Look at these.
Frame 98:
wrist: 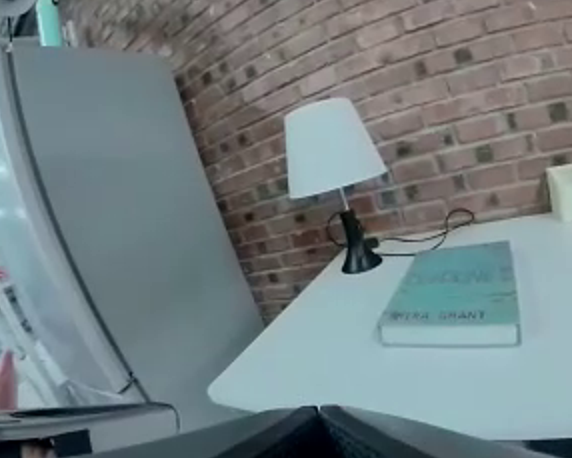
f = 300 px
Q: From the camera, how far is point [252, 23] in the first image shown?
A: 0.776 m
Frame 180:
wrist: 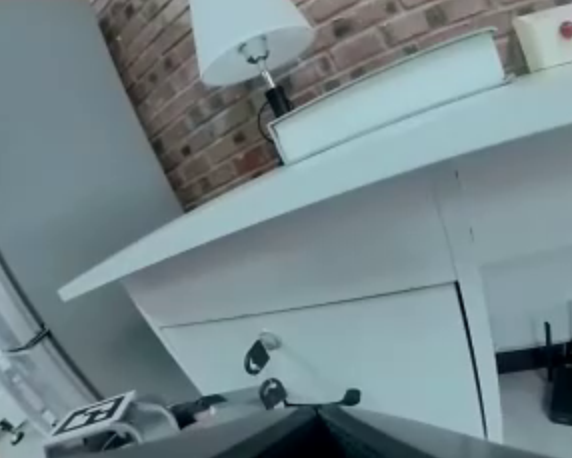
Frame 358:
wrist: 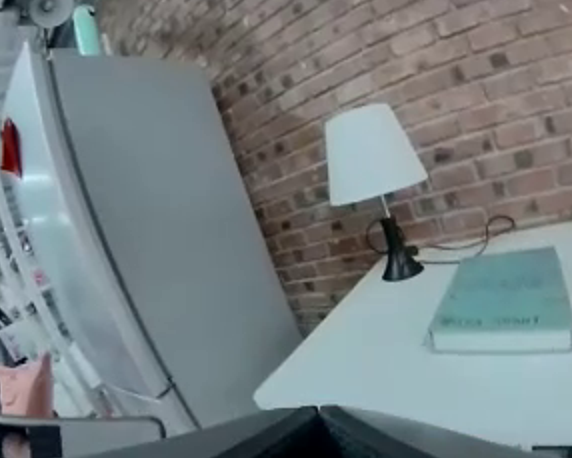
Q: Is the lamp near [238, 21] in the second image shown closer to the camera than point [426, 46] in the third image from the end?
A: Yep
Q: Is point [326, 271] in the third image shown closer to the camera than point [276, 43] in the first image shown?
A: Nope
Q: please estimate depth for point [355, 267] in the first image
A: 0.619 m
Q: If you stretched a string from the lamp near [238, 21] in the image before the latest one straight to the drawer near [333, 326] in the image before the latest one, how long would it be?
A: 0.438 m
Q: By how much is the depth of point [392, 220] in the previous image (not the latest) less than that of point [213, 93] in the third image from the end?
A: 0.763 m
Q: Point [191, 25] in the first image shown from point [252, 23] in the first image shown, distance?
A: 0.243 m
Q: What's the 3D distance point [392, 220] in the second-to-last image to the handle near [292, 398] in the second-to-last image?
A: 0.192 m
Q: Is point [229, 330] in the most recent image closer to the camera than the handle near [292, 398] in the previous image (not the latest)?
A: Nope
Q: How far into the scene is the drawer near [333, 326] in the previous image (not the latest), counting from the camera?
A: 0.194 m
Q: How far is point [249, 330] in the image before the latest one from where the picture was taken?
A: 0.235 m
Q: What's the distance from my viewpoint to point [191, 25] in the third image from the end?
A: 0.873 m
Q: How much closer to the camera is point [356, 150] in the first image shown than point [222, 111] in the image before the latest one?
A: 0.224 m
